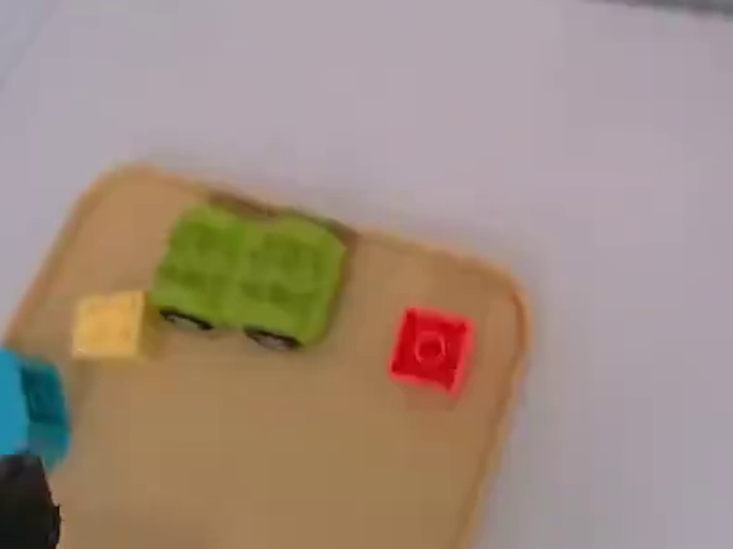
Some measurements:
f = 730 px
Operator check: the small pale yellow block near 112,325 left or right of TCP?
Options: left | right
left
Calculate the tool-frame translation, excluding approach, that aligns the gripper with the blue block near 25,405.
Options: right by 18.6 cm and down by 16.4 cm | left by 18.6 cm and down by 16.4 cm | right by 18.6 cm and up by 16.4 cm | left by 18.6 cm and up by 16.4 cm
left by 18.6 cm and down by 16.4 cm
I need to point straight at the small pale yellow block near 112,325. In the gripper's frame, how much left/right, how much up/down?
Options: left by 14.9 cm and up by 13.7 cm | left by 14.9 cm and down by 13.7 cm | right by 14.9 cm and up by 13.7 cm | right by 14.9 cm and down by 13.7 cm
left by 14.9 cm and down by 13.7 cm
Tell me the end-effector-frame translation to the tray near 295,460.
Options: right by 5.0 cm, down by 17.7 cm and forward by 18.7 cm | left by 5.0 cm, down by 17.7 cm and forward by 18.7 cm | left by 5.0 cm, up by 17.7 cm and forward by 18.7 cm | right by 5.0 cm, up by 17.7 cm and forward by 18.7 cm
left by 5.0 cm, down by 17.7 cm and forward by 18.7 cm
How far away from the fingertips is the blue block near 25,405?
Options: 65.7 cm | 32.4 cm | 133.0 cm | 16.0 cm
32.4 cm
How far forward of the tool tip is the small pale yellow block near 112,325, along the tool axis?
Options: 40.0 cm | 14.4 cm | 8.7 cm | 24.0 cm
24.0 cm
